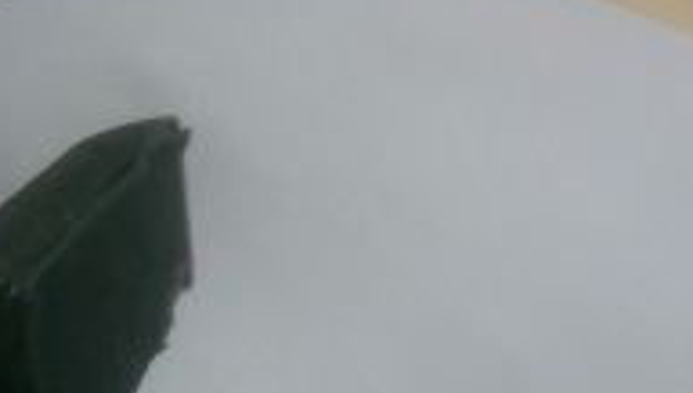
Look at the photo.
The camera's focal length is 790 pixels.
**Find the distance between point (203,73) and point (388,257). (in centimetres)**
My estimate is 17.3 centimetres.

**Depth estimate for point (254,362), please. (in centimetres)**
Looks like 28.5 centimetres.

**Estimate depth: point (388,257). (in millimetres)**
Close to 315 millimetres.

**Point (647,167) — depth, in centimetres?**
It's roughly 33.8 centimetres from the lens.

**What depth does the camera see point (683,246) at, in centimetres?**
Close to 30.1 centimetres.

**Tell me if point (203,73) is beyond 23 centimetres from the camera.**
yes

